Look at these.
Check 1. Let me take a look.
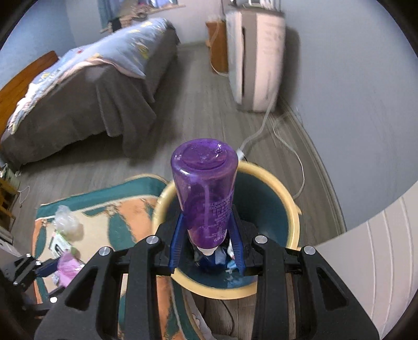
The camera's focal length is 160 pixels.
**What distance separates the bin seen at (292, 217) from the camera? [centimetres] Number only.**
24.6

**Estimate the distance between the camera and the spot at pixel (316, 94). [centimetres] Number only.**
48.3

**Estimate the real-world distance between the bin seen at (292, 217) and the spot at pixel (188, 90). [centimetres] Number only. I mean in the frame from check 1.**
109.5

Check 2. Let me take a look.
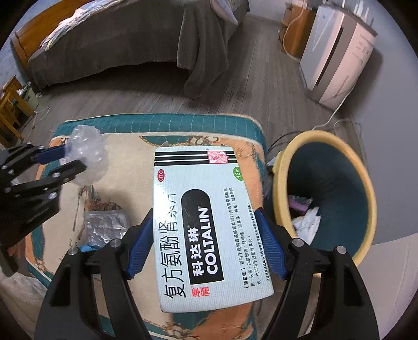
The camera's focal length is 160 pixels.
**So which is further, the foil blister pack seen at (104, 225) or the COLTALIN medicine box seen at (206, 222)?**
foil blister pack

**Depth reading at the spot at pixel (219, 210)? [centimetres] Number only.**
10.5

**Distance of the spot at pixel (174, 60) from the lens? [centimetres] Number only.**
53.3

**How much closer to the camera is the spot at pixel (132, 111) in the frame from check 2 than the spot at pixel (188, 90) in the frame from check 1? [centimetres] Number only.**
45.4

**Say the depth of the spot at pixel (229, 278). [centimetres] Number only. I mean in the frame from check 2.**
7.7

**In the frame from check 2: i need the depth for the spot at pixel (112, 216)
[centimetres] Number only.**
20.4

